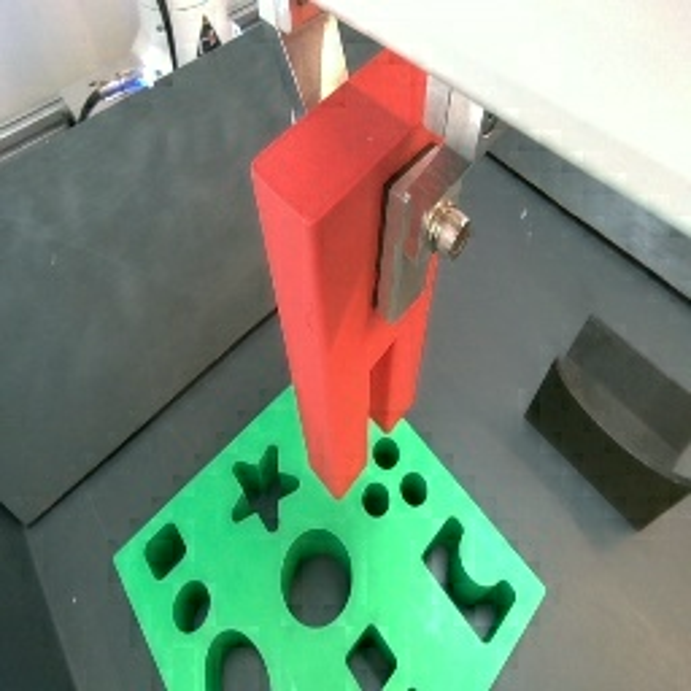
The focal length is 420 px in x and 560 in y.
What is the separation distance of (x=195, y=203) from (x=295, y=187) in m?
0.336

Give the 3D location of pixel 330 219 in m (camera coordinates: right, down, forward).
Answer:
(-0.002, -0.025, 0.108)

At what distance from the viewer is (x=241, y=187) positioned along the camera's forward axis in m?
0.432

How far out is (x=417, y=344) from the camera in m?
0.203

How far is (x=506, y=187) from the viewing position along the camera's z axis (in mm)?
572

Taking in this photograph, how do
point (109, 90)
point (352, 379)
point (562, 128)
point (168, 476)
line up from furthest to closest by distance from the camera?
point (109, 90)
point (168, 476)
point (352, 379)
point (562, 128)

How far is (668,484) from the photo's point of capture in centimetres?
32.3

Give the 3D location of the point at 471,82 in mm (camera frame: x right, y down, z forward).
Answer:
(24, -35, 74)

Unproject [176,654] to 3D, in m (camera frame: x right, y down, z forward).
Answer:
(-0.109, 0.156, 0.285)

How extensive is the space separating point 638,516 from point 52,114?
2.823 ft

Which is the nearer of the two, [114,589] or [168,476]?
[114,589]

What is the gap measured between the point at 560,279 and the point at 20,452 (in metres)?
0.569

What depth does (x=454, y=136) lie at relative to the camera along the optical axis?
0.113 metres

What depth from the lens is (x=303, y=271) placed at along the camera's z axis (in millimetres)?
119

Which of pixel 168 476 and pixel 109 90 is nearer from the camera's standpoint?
pixel 168 476

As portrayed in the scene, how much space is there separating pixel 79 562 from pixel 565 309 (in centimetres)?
52.5

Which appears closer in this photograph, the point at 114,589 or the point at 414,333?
the point at 414,333

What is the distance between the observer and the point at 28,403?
35.8 cm

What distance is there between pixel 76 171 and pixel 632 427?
0.533 metres

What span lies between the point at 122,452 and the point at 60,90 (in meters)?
0.545

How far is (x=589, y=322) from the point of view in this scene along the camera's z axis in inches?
16.71

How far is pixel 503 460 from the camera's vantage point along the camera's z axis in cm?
39.8

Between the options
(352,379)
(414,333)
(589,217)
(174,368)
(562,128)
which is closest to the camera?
(562,128)
